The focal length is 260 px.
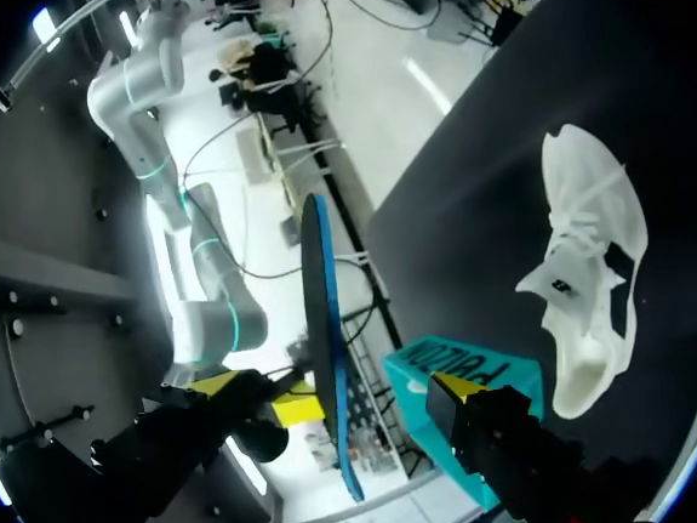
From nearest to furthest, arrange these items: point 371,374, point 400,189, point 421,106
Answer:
point 400,189, point 421,106, point 371,374

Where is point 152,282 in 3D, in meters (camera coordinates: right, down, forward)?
(-2.390, 0.205, 2.450)

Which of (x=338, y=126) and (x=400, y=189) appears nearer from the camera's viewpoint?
(x=400, y=189)

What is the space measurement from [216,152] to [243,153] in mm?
435

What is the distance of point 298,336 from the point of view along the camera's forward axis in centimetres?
289.8

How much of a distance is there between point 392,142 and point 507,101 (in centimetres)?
177.7

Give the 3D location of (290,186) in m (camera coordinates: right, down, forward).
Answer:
(-0.622, -0.821, 2.645)

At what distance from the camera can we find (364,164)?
7.987ft

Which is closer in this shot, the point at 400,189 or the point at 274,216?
the point at 400,189

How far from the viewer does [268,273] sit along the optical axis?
301.2 cm

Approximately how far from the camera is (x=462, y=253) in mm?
444

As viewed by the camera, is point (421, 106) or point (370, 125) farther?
point (370, 125)

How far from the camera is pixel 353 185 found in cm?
288.2

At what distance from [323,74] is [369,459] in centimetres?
475.5

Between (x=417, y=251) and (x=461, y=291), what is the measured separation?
6.16 inches

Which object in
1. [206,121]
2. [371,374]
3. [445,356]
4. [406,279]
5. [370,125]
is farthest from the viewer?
[206,121]

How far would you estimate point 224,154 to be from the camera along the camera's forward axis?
323.9 cm

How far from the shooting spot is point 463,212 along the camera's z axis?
40.3cm

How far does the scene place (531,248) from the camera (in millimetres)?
287

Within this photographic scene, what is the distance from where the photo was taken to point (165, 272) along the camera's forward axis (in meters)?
2.468

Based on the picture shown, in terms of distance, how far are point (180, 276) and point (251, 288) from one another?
1.014 meters

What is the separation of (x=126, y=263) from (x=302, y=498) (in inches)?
158.49

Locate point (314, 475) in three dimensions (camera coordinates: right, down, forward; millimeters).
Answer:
(-451, 2967, 2637)
